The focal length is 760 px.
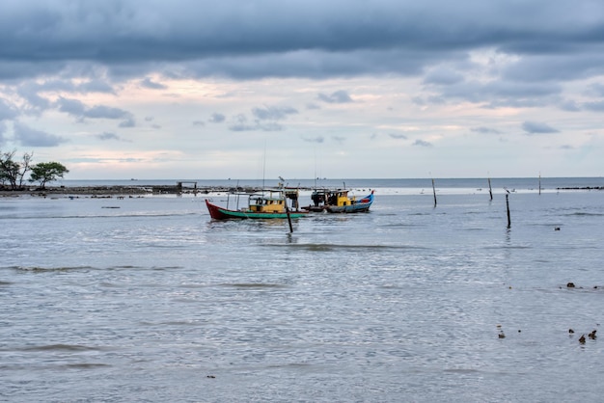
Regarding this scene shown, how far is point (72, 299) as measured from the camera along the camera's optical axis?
29844mm

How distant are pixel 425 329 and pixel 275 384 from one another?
24.6ft

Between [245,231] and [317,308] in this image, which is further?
[245,231]

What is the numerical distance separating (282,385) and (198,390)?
1.97 metres

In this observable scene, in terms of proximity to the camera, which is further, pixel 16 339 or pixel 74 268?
pixel 74 268

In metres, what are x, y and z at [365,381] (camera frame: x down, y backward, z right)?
(4.30, -18.03, 1.51)

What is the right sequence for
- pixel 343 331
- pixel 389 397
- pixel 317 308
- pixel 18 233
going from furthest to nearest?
pixel 18 233, pixel 317 308, pixel 343 331, pixel 389 397

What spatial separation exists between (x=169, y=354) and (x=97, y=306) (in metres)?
8.59

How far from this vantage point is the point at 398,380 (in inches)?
714

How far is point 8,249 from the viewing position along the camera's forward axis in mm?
51906

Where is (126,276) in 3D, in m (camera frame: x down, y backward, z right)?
(3.68, -37.16, -8.62)

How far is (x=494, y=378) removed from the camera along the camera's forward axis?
18156 mm

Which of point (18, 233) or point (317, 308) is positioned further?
point (18, 233)

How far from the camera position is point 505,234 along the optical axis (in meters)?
63.4

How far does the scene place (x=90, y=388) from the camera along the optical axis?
17531 mm

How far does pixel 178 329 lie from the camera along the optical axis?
2392 cm

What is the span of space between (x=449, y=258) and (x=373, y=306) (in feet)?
58.1

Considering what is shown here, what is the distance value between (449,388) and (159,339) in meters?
9.14

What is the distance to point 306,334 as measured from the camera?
23.2 m

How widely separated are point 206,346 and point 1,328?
24.0 ft

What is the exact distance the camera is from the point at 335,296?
30.5 meters

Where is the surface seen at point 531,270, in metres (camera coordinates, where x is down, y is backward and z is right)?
(3.55, -38.81, 11.78)

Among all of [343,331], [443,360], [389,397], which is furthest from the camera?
[343,331]
